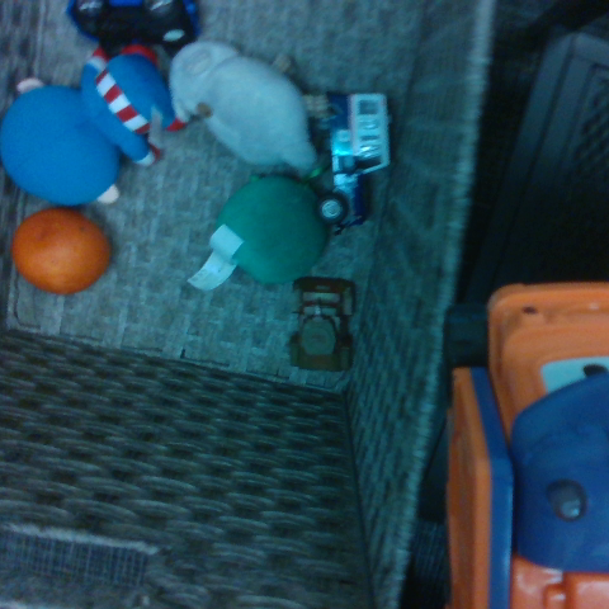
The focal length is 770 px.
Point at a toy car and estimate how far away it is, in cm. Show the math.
Position in the image: (322, 341)
Endpoints: (320, 367), (325, 277)
Apparent span = √((325 − 320)² + (367 − 277)²) = 90 px
True span ≈ 7.7 cm
Depth = focal length × true span ÷ apparent span = 770 × 7.7 ÷ 90 = 65.9 cm
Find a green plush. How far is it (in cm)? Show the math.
Position in the image: (272, 212)
Endpoints: (252, 181), (299, 276)
Apparent span = √((299 − 252)² + (276 − 181)²) = 106 px
True span ≈ 8.2 cm
Depth = focal length × true span ÷ apparent span = 770 × 8.2 ÷ 106 = 59.6 cm
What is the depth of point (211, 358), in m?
0.656
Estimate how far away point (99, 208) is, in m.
0.626
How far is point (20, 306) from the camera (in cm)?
63.0
